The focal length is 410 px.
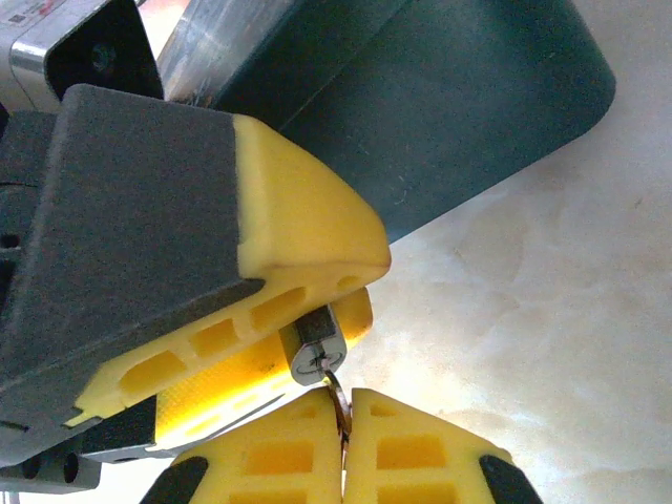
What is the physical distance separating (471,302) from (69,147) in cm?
10.5

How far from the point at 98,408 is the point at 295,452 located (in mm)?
33

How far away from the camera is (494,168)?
0.391 feet

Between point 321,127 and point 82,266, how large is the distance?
0.210ft

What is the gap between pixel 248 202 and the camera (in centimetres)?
7.0

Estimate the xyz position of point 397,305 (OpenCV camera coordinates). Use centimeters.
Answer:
(2.1, 1.7, 14.3)

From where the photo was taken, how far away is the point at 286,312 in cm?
7.7

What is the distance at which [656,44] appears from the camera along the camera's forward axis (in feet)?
0.35

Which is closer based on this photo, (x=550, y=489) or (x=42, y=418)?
(x=42, y=418)

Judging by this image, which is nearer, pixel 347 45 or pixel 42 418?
pixel 42 418

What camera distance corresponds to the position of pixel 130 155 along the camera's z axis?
71mm

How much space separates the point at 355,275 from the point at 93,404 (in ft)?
0.17

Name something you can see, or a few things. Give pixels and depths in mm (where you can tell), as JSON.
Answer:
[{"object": "dark blue painted tin", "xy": [473, 105], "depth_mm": 98}, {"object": "key", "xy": [337, 386]}, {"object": "padlock", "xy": [315, 347], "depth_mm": 89}]

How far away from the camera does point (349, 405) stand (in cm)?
8.2

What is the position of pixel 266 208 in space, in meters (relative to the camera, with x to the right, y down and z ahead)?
(-0.012, -0.008, 0.070)

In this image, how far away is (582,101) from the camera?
3.93 inches

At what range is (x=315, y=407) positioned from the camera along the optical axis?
0.267 feet
